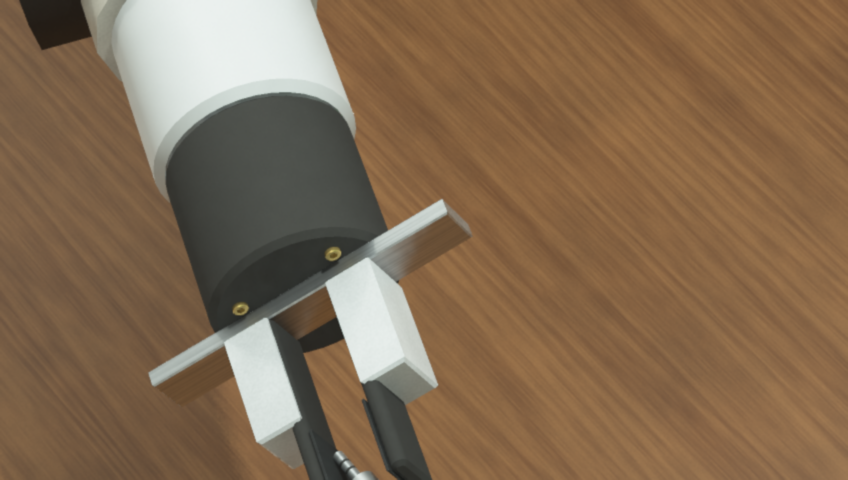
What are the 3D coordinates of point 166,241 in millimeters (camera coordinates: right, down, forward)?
(-103, 1, 1286)

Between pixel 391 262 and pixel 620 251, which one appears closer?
pixel 391 262

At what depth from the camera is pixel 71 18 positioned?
42.60 inches

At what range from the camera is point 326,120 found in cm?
100.7

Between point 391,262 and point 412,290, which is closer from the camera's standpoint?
point 391,262

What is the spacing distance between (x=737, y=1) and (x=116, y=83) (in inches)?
10.12

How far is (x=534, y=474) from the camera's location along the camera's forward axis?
3.966 feet

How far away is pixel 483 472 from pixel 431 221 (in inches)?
10.15

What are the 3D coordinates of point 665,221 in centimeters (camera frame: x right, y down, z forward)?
(9.4, -0.7, 125.7)

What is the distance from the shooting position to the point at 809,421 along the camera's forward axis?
47.40 inches

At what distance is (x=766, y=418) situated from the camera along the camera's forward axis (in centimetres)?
120.7

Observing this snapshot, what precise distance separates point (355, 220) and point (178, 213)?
0.063 meters

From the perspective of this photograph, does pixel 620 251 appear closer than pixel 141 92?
No

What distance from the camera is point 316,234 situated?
97.2cm

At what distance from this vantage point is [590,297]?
4.084 ft

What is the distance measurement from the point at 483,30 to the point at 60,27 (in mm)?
273

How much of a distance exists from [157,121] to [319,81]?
53mm

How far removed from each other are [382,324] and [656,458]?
0.269 metres

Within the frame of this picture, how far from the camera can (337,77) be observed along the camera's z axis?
103.1cm

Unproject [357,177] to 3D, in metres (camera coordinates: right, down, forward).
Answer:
(-0.021, -0.019, 0.998)

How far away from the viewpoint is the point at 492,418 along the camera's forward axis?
48.17 inches
